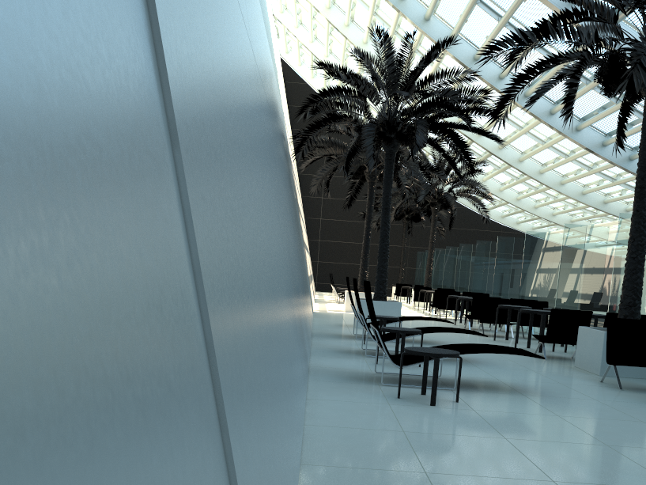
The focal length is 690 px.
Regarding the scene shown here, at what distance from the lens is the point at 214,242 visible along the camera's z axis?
2.08 metres

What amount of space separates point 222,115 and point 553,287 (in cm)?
1569

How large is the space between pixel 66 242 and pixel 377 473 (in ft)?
11.8

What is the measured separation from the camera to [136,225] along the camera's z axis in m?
1.26

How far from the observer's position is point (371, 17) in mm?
25653

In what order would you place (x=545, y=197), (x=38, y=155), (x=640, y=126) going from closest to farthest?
(x=38, y=155), (x=640, y=126), (x=545, y=197)

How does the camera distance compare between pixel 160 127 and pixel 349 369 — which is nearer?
pixel 160 127

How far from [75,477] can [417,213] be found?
121 ft

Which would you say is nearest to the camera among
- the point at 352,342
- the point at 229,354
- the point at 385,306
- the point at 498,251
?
the point at 229,354

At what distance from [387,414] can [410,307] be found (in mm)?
22563

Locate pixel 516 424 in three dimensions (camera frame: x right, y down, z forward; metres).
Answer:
(1.72, 1.60, 5.95)

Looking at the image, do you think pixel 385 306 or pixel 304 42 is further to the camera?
pixel 304 42

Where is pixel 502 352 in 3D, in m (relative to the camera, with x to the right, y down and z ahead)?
(2.00, 1.22, 7.61)

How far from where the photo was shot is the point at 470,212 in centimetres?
4099

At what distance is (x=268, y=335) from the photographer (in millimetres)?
3411

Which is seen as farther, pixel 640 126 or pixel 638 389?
pixel 640 126

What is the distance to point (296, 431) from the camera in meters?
4.38

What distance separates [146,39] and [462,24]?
20586 millimetres

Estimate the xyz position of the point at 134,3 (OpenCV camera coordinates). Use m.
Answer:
(-0.41, -0.52, 1.61)

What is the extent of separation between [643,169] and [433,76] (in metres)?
6.68

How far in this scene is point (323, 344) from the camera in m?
11.5

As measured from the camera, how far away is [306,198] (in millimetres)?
40915

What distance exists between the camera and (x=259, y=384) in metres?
2.65
